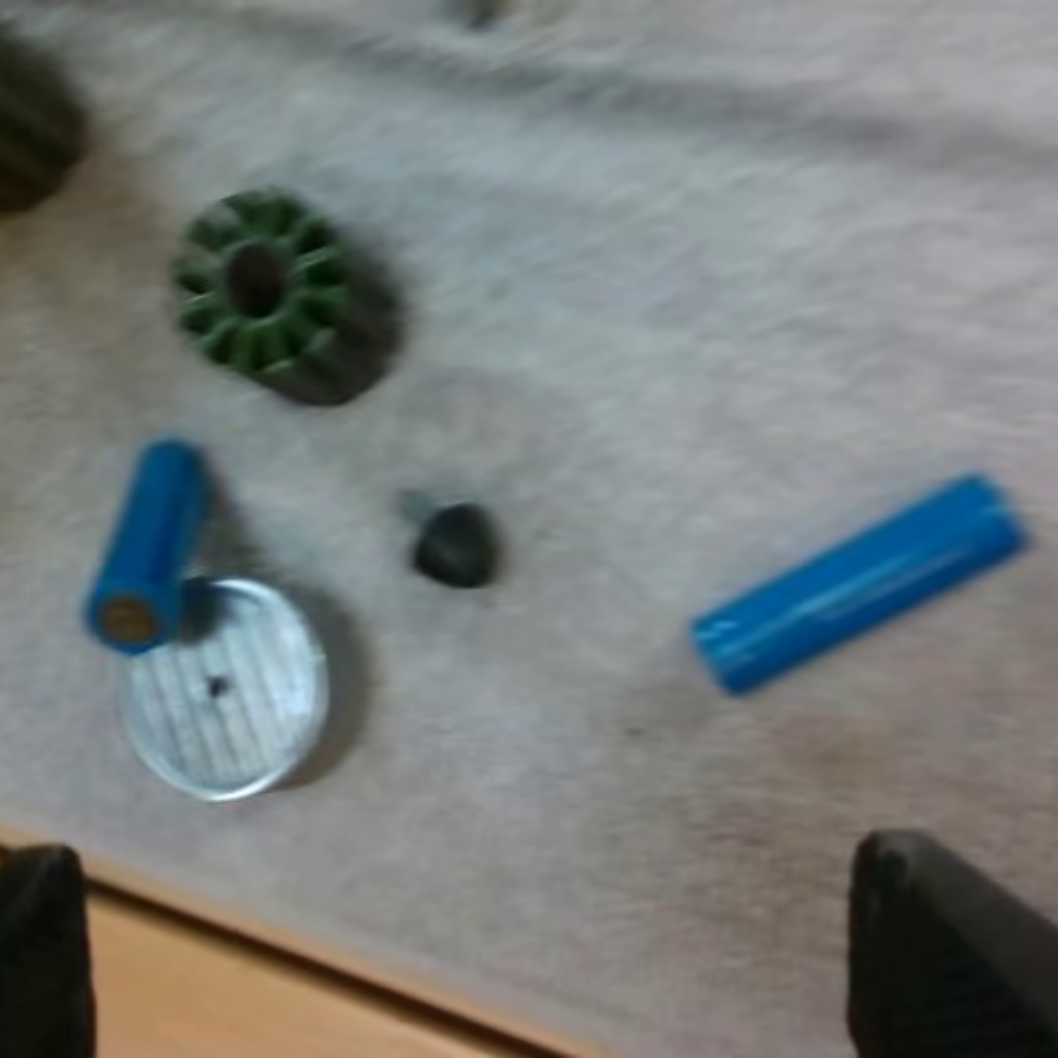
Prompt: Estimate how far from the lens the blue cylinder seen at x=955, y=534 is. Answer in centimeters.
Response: Roughly 25.4 centimeters.

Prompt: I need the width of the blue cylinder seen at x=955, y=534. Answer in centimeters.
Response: Close to 1.6 centimeters.

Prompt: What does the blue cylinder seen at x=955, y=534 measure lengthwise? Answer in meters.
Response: 0.062 meters.

